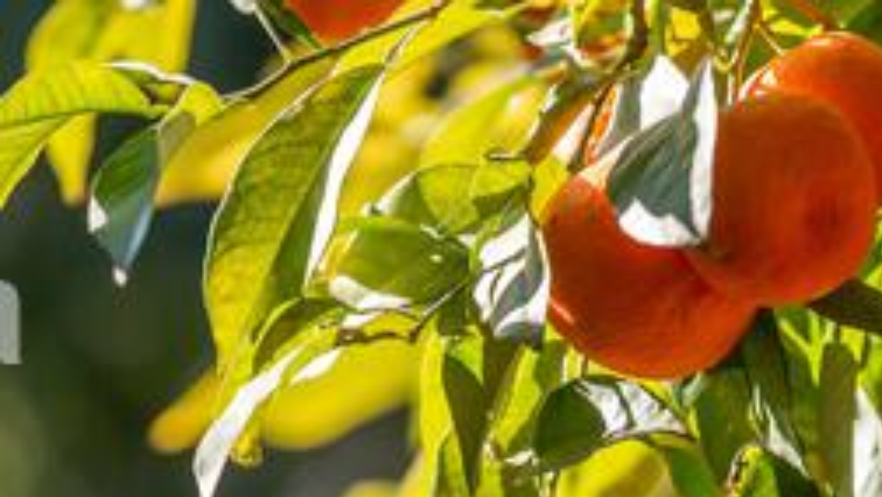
Q1. how far away is the green leaf at pixel column 281, row 208 from the camera in this shot
A1. 47.4 in, roughly.

Q2. What's the range from the camera to point column 362, row 40?
A2. Looks like 47.3 in.

Q3. Estimate how far point column 575, row 253 lies from the green leaf at pixel column 281, row 208 in the physical scene.
A3. ~4.1 in

Q4. what's the real distance point column 421, row 246 to point column 362, row 40
A4. roughly 2.4 in

Q5. Range to point column 421, row 246?
A5. Looks like 46.4 in.

Q6. Distance of point column 838, row 484 from the lens?
A6. Roughly 46.9 in.

Q7. How far is point column 575, row 253 from where the picture was taken?
A7. Roughly 44.6 in from the viewpoint.

